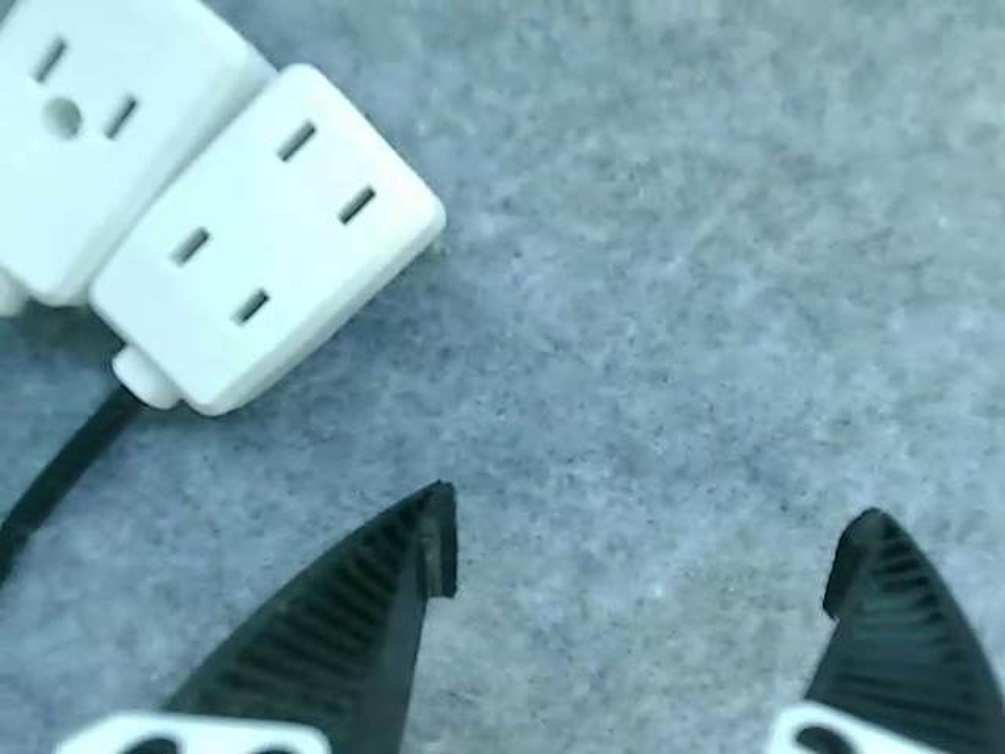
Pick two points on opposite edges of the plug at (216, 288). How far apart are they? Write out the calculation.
Real size: about 5.5 cm
Edge pixels: (122, 379), (378, 136)
Apparent size = sqrt((378 - 122)^2 + (379 - 136)^2) = 353 px
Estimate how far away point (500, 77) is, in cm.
11.6
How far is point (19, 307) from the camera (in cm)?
10.8
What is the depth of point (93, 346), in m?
0.12
